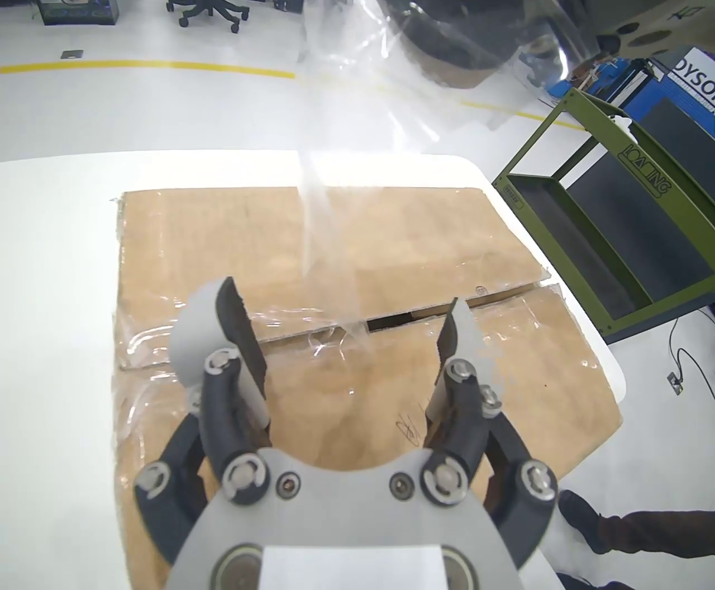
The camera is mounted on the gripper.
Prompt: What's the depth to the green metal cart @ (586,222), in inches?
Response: 38.4

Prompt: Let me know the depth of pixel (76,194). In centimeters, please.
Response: 32.4

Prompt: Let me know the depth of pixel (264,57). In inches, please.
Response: 75.2

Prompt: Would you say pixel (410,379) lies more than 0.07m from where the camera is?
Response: Yes.

